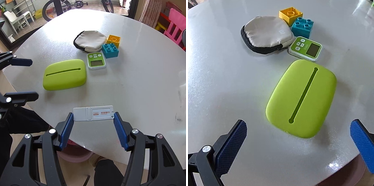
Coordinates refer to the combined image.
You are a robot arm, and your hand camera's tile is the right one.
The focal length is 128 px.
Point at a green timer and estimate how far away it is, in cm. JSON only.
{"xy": [305, 48], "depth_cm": 18.9}
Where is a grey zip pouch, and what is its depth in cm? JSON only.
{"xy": [266, 35], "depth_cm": 18.0}
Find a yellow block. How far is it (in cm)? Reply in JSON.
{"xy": [290, 14], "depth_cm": 20.3}
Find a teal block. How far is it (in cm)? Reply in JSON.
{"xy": [302, 27], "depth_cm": 19.5}
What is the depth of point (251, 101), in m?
0.154
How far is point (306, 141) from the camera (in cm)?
14.1
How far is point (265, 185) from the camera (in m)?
0.112
